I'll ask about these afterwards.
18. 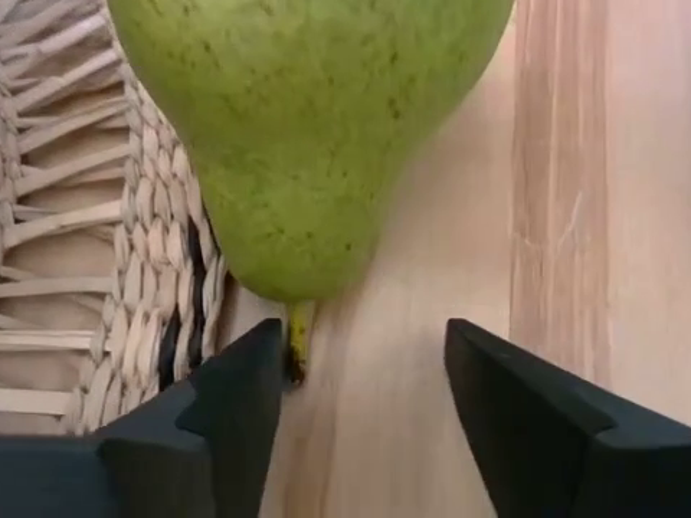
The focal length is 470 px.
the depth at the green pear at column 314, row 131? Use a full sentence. The depth of the green pear at column 314, row 131 is 7.6 cm.
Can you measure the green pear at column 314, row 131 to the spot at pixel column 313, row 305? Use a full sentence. The estimated distance from the spot at pixel column 313, row 305 to the green pear at column 314, row 131 is 4.9 cm.
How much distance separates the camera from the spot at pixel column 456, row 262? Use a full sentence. Relative to the camera, the spot at pixel column 456, row 262 sits at a depth of 11.9 cm.
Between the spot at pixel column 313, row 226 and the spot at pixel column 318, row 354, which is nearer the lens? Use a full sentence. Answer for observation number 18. In the comparison between the spot at pixel column 318, row 354 and the spot at pixel column 313, row 226, the closer to the camera is the spot at pixel column 313, row 226.
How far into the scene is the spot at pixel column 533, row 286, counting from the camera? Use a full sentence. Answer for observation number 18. Looking through the camera, the spot at pixel column 533, row 286 is about 11.7 cm away.
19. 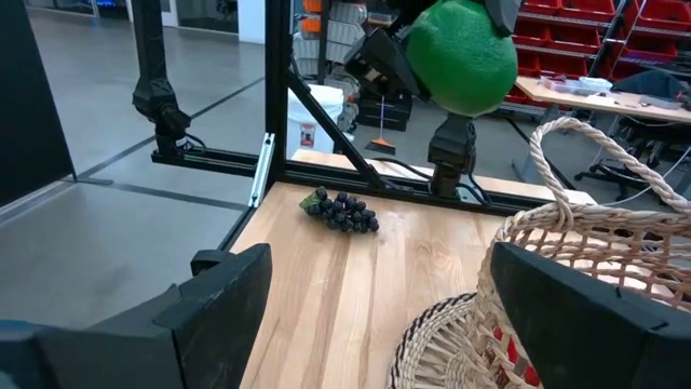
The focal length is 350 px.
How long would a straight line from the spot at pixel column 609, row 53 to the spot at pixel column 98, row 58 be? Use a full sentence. The Euclidean distance from the spot at pixel column 609, row 53 to the spot at pixel column 98, row 58 measures 587.5 cm.
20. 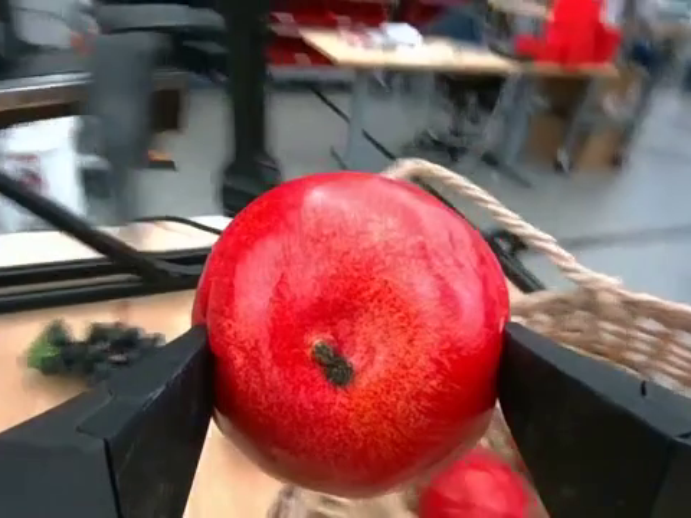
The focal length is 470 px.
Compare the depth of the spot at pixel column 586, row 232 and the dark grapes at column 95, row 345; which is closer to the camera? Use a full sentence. Between the spot at pixel column 586, row 232 and the dark grapes at column 95, row 345, the one more in the foreground is the dark grapes at column 95, row 345.
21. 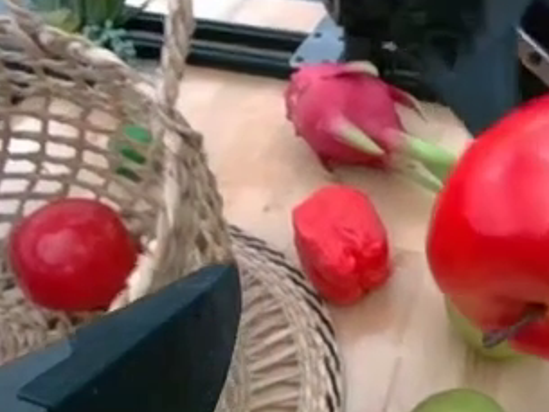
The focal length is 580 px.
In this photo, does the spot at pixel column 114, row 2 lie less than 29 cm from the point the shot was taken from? No.
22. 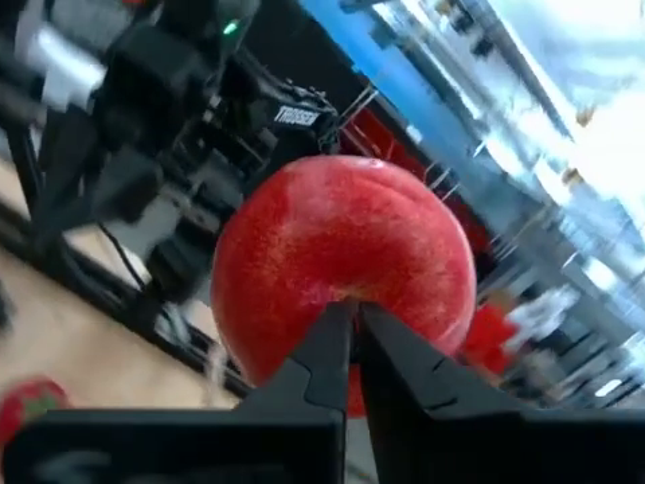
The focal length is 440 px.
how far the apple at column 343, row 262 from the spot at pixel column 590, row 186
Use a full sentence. A string stretched from the apple at column 343, row 262 to the spot at pixel column 590, row 186 would measure 494.0 cm.
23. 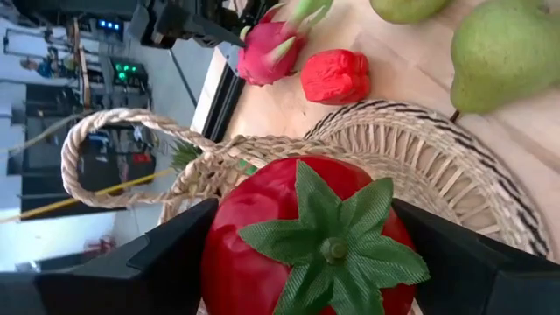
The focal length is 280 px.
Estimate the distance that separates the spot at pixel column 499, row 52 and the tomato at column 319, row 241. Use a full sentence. The direct distance between the spot at pixel column 499, row 52 and the tomato at column 319, row 241 works out to 21.5 cm.
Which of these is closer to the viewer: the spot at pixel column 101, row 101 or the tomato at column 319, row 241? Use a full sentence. Between the spot at pixel column 101, row 101 and the tomato at column 319, row 241, the one closer to the camera is the tomato at column 319, row 241.
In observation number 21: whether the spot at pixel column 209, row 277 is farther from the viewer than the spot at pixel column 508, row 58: No.
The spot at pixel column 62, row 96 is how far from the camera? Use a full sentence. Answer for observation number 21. The spot at pixel column 62, row 96 sits 43.2 cm from the camera.
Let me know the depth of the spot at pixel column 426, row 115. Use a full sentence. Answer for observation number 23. The spot at pixel column 426, row 115 appears at a camera distance of 30.6 cm.
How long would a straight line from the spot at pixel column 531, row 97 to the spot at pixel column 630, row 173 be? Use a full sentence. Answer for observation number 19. The segment joining the spot at pixel column 531, row 97 and the spot at pixel column 630, row 173 has a length of 128.1 cm.
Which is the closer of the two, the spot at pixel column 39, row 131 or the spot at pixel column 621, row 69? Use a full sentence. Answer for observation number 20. Of the two, the spot at pixel column 39, row 131 and the spot at pixel column 621, row 69, the one nearest the camera is the spot at pixel column 39, row 131.
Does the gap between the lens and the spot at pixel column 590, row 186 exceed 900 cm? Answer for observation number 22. No.
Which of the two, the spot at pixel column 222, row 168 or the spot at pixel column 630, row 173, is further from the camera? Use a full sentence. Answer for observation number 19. When the spot at pixel column 222, row 168 and the spot at pixel column 630, row 173 are compared by camera distance, the farther is the spot at pixel column 630, row 173.
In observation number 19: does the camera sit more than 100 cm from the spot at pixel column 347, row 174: No.
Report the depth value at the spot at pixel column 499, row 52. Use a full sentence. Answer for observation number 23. The z-distance from the camera to the spot at pixel column 499, row 52 is 19.9 cm.
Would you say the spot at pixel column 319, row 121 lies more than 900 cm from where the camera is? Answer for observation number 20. No.
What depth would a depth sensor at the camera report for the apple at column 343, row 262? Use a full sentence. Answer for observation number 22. The apple at column 343, row 262 appears at a camera distance of 11.7 cm.
